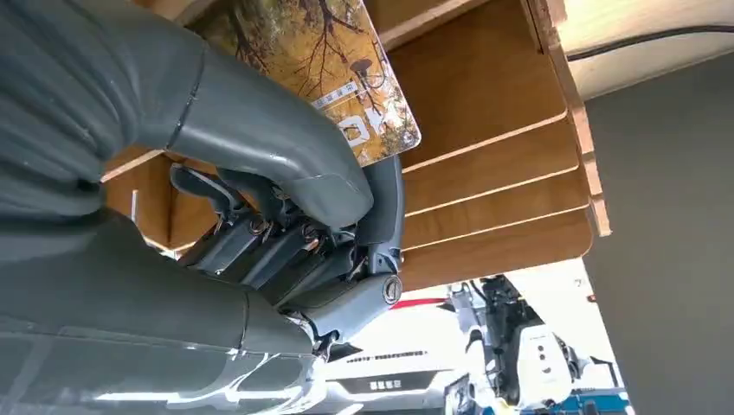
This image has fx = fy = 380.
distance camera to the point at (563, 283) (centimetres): 86.7
